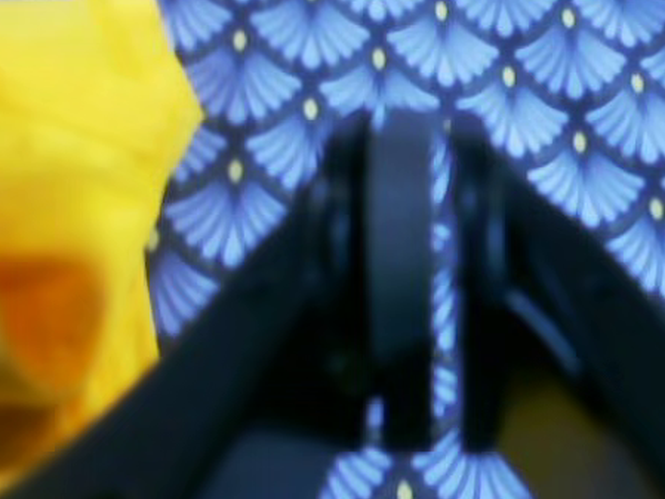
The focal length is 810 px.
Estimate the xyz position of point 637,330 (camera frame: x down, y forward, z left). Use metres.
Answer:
(0.008, 0.074, -0.029)

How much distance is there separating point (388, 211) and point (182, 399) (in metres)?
0.033

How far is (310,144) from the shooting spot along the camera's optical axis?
217mm

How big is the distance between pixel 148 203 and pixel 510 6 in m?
0.121

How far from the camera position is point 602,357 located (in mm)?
71

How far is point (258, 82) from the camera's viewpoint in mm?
223

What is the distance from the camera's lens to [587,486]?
2.93 inches

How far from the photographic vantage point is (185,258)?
204mm

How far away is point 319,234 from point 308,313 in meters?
0.011

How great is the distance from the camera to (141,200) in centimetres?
19.6

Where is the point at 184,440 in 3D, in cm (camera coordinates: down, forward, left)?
(1.5, 6.7, 1.1)

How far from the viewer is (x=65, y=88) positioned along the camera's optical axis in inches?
7.82

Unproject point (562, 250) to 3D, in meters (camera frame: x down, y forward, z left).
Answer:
(0.000, 0.085, -0.025)

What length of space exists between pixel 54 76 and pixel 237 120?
0.147 feet

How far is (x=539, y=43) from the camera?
0.235m

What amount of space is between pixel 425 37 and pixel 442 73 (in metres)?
0.012

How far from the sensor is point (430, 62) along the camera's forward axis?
230 millimetres
